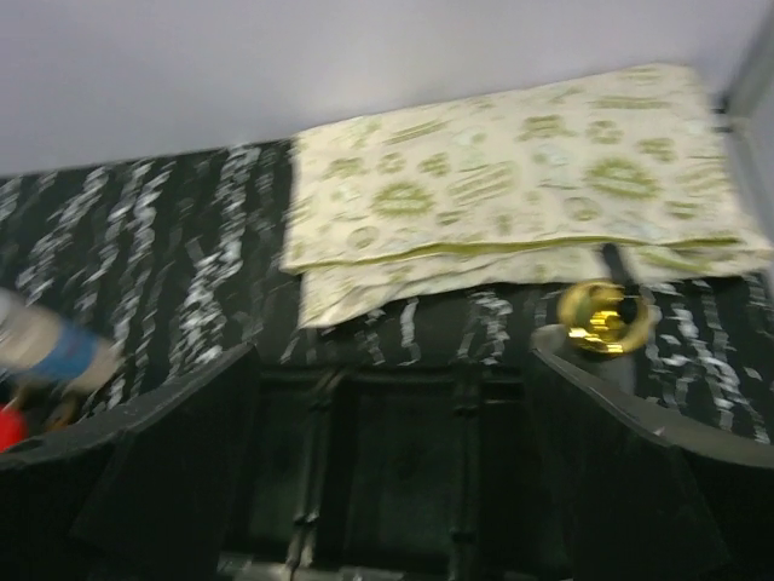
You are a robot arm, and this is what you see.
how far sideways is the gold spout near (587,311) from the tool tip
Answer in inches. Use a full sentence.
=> The side offset from the fingertips to the gold spout near (587,311) works out to 3.2 in right.
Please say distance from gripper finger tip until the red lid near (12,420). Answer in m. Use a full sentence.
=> The gap between the jaw tips and the red lid near (12,420) is about 0.402 m.
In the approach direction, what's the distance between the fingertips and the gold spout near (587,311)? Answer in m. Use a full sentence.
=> The gripper's remaining advance to be level with the gold spout near (587,311) is 0.038 m.
